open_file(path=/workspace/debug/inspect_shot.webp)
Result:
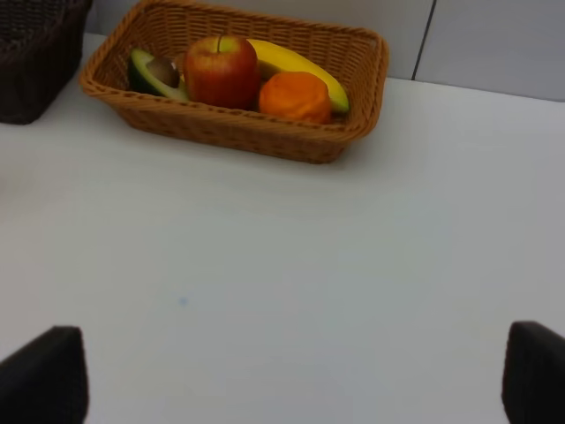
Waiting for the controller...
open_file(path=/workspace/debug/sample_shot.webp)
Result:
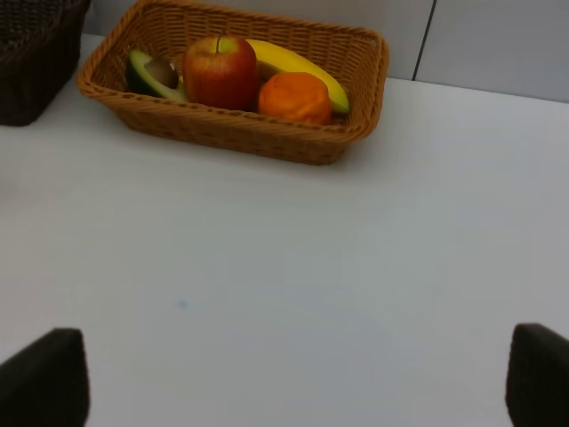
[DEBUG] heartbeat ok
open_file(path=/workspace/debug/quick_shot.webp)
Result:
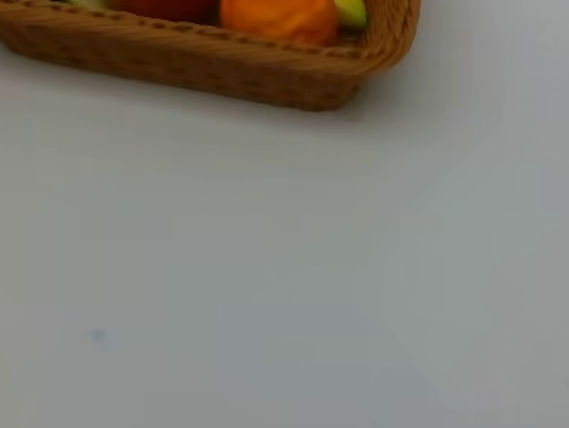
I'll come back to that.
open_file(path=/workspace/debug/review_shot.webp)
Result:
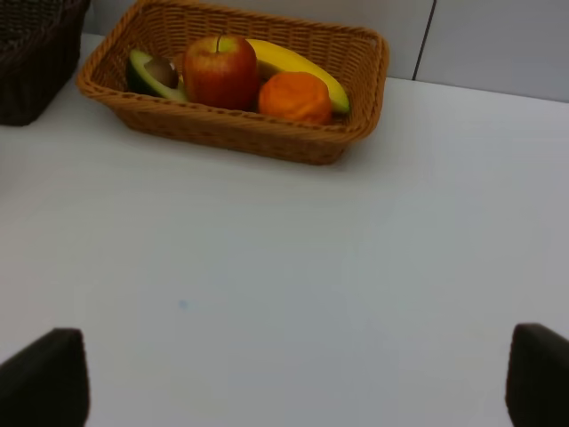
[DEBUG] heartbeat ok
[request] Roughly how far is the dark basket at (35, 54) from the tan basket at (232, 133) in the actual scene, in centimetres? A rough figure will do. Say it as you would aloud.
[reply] twenty centimetres
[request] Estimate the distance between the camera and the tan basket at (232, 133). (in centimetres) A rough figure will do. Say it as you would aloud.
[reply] fifty-three centimetres
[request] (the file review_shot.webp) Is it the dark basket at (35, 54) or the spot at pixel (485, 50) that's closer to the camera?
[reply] the dark basket at (35, 54)
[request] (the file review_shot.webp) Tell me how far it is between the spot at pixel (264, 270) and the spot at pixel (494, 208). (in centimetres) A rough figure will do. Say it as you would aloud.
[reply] twenty-four centimetres
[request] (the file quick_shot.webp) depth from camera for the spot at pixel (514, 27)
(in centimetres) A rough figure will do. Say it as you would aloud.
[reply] sixty-four centimetres
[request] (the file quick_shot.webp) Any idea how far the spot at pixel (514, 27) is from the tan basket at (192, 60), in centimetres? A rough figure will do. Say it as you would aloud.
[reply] twenty-five centimetres
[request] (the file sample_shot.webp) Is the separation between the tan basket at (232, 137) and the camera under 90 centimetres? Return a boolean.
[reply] true
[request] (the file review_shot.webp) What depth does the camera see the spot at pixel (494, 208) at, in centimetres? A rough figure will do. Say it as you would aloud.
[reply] fifty-three centimetres
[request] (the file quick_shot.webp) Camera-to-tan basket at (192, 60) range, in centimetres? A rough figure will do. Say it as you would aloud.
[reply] fifty-two centimetres
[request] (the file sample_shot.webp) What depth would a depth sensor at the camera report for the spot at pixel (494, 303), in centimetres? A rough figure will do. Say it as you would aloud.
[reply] forty-six centimetres
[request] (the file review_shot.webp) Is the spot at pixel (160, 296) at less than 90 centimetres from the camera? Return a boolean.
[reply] true
